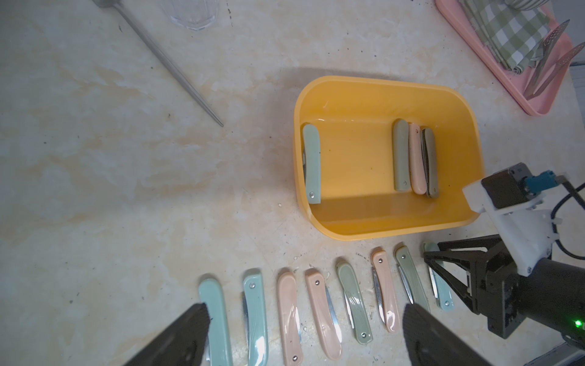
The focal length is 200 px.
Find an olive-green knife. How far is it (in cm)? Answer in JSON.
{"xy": [400, 155], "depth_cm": 28.9}
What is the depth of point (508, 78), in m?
0.361
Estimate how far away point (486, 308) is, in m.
0.202
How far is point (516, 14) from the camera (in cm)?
37.8
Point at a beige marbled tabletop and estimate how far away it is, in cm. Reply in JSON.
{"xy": [127, 158], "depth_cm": 22.0}
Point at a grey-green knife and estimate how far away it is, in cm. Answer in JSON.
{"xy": [431, 164], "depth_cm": 29.5}
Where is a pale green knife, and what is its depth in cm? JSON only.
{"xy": [312, 163], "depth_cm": 25.8}
